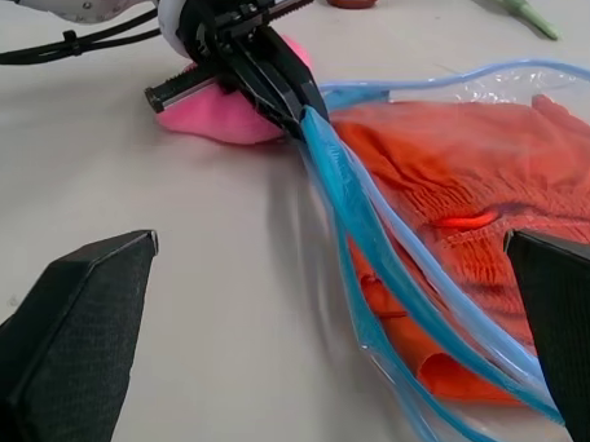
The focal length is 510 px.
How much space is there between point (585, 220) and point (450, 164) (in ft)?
0.194

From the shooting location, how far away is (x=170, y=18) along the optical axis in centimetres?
26.2

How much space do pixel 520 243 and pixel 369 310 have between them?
0.107m

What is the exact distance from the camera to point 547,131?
26.2 centimetres

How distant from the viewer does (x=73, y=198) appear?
0.282m

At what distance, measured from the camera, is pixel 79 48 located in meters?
0.350

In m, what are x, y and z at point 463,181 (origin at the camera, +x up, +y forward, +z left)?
(0.017, 0.223, -0.074)

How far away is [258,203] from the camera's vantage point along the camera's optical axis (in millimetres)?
281

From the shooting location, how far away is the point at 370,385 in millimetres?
194

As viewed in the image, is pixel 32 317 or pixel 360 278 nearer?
pixel 32 317

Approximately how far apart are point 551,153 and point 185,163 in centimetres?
20.0

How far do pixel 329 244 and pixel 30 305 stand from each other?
0.198 meters

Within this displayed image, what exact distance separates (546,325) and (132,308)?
7.1 cm

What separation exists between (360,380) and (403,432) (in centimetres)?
2.5

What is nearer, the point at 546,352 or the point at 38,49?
the point at 546,352

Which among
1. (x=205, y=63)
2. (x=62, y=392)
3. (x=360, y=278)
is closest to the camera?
(x=62, y=392)

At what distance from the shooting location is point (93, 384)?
7.1cm

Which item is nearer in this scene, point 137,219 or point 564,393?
point 564,393

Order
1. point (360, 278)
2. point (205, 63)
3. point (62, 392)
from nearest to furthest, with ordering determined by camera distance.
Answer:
point (62, 392) → point (360, 278) → point (205, 63)

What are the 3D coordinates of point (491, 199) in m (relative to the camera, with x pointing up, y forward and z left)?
(0.009, 0.216, -0.083)

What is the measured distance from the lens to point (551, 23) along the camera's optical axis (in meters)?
0.542

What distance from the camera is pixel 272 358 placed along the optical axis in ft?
0.670

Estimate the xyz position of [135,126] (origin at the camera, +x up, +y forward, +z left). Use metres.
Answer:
(0.064, 0.342, 0.107)
